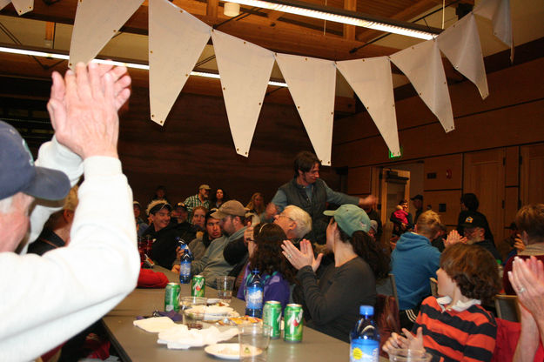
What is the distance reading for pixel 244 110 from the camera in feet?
13.3

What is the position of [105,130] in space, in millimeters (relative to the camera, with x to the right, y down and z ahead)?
(-300, -90, 868)

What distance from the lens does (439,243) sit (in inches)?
185

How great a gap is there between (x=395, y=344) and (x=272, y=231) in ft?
3.58

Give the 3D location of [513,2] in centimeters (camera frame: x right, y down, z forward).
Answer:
(339, -251, 675)

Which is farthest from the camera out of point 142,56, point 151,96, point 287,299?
point 142,56

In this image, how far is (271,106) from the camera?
10.6 metres

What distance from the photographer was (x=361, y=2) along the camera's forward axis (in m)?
7.80

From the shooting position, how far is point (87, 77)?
895 millimetres

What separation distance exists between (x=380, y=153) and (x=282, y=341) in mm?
7708

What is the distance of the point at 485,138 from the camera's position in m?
6.96

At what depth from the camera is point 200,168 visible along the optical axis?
32.8 feet

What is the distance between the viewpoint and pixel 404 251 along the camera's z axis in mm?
3508

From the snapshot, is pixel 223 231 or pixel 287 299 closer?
pixel 287 299

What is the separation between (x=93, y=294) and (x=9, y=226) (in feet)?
0.76

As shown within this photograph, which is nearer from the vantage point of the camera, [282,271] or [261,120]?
[282,271]

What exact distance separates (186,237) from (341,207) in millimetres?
2993

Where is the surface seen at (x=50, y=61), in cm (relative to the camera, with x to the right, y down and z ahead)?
(-399, -216, 868)

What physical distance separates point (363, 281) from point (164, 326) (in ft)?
3.02

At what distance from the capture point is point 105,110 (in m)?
0.89

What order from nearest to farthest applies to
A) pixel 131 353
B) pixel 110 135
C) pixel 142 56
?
pixel 110 135 → pixel 131 353 → pixel 142 56

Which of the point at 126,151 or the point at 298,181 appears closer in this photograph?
the point at 298,181

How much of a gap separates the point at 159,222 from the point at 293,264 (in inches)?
124
